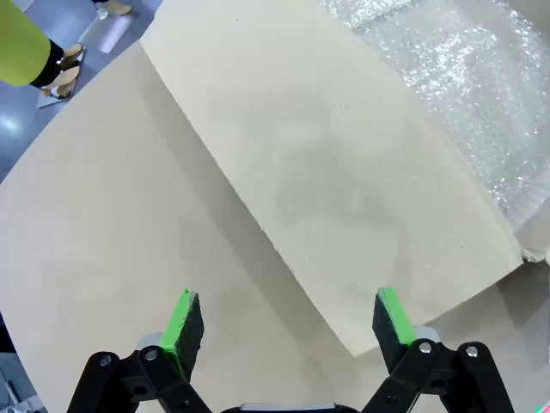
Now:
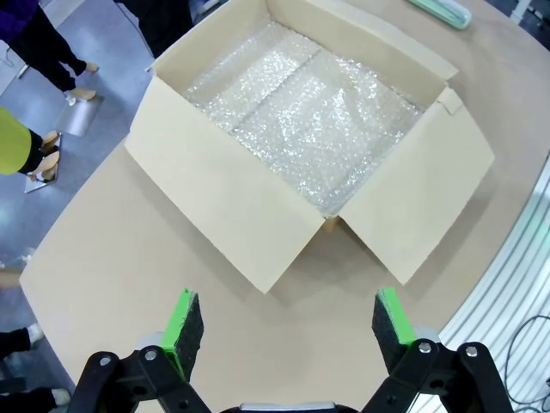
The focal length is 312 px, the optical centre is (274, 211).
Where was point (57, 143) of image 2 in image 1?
[79, 57]
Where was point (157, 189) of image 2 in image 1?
[181, 122]
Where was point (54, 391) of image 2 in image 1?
hidden
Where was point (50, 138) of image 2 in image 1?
[72, 51]
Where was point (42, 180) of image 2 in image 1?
[57, 96]
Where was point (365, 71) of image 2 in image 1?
[525, 29]
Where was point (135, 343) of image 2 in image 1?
hidden
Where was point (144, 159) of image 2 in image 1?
[168, 66]
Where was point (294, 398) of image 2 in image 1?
out of view
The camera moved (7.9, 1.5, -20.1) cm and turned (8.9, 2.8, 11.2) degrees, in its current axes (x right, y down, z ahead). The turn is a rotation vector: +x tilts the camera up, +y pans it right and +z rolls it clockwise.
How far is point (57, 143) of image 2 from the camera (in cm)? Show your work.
Same point in image 1: (79, 57)
Lens distortion: too large to triangulate
Estimated depth: about 170.1 cm
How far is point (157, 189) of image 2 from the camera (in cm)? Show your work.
Same point in image 1: (181, 122)
Lens distortion: too large to triangulate
Estimated depth: about 48.3 cm
